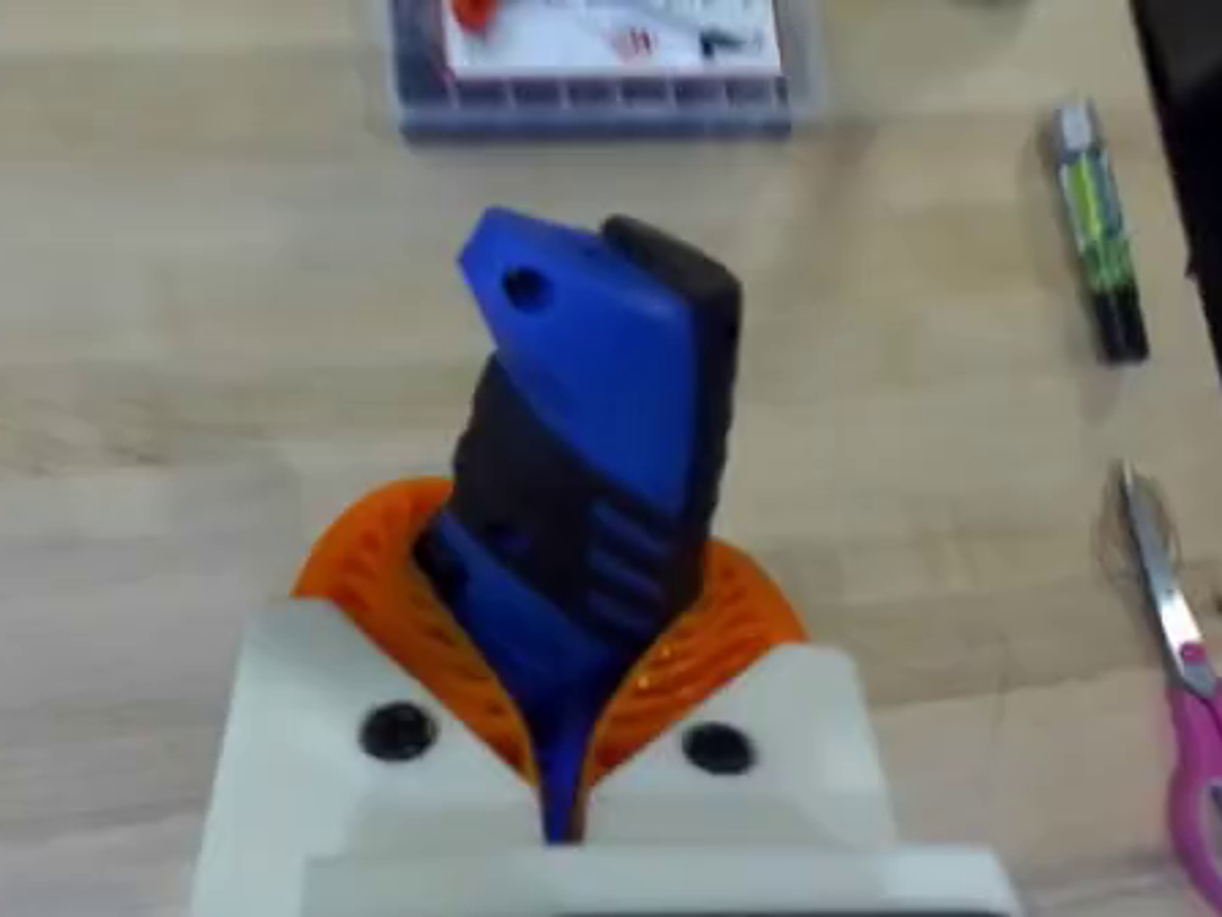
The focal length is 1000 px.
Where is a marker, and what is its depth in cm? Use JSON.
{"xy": [1100, 230], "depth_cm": 48.1}
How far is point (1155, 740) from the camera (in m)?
0.45
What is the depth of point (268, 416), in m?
0.41
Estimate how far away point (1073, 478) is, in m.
0.47
